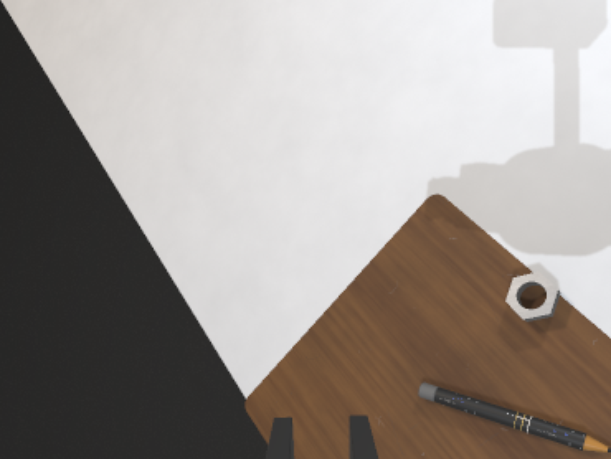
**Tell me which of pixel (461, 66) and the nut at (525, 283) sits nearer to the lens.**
the nut at (525, 283)

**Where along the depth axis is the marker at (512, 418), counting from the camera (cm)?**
34.7 cm

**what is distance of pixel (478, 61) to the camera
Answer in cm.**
45.4 cm

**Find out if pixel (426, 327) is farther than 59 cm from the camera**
nope

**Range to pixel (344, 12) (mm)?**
551 mm

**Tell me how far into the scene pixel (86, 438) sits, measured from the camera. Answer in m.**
1.612 m

